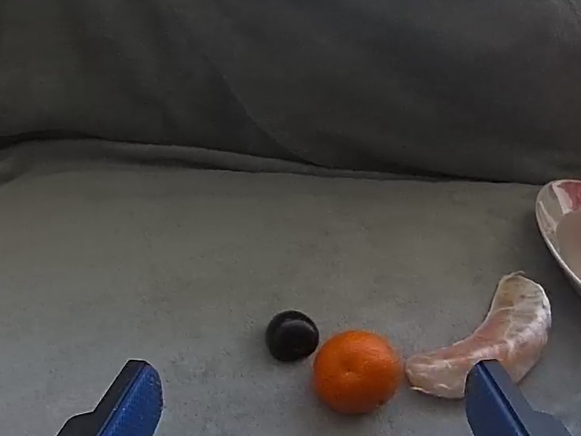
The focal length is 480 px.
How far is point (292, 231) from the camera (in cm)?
29.3
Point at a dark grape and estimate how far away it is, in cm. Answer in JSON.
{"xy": [291, 337], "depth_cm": 21.6}
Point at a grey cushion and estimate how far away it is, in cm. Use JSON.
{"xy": [324, 28], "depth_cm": 26.9}
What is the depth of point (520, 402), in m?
0.092
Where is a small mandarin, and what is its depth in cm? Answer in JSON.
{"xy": [356, 371], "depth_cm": 19.4}
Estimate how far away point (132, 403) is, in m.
0.097
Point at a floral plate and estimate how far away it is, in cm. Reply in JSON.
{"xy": [558, 217], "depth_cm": 33.0}
